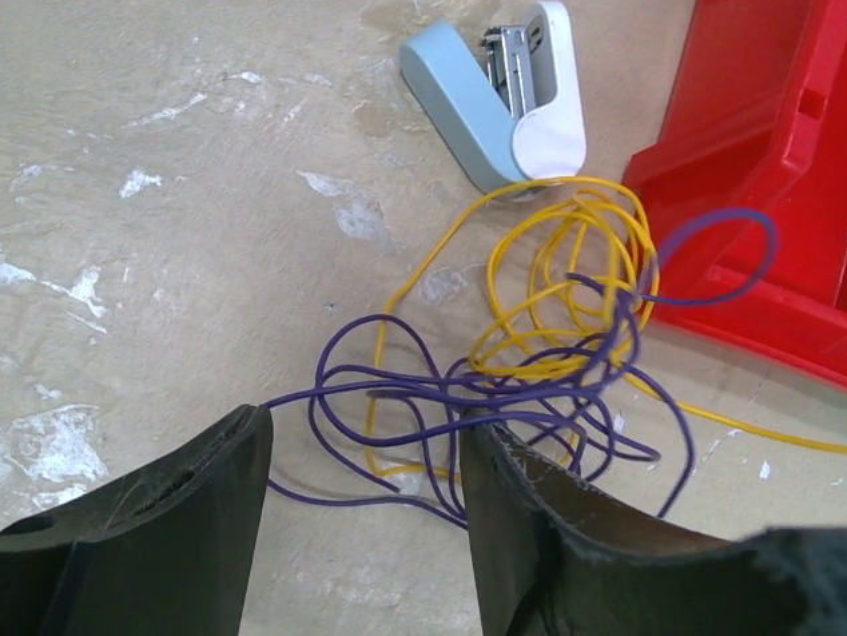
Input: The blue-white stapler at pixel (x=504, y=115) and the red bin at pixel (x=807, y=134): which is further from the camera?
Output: the blue-white stapler
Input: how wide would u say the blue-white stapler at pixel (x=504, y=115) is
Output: 0.050 m
